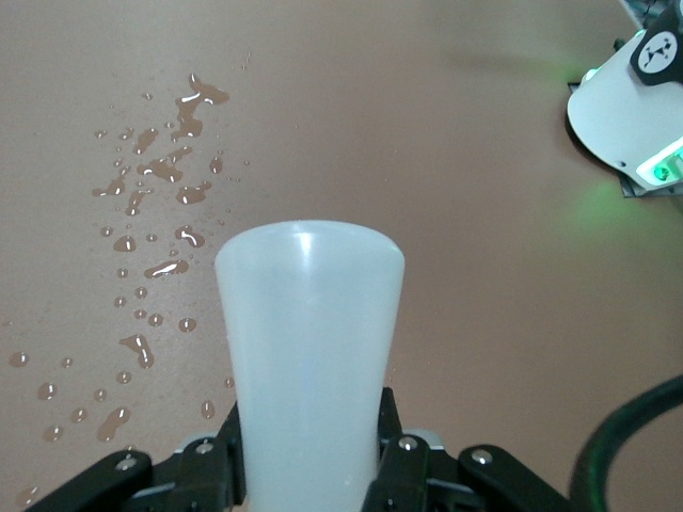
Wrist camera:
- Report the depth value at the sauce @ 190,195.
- About 37.2 cm.
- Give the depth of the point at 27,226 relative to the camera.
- About 33.0 cm.
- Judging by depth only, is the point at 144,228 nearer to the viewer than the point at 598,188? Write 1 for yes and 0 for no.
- 1
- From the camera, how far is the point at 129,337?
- About 31.2 cm.
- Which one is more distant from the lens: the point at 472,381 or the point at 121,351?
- The point at 472,381.
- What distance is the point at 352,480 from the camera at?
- About 11.9 cm.
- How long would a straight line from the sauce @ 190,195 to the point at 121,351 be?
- About 14.5 cm.
